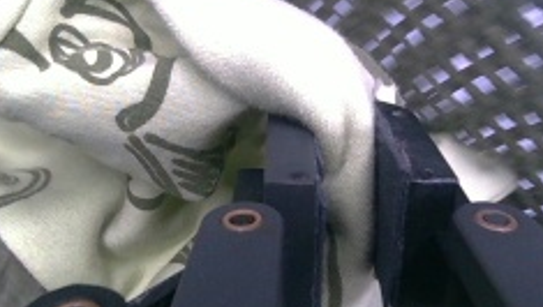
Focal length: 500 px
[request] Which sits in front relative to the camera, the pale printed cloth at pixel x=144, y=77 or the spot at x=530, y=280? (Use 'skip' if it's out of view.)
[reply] The spot at x=530, y=280
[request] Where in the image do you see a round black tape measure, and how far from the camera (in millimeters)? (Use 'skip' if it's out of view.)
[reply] skip
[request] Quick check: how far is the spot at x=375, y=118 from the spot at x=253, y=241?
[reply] 40 mm
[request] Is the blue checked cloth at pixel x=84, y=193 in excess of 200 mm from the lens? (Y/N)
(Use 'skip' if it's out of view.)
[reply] skip
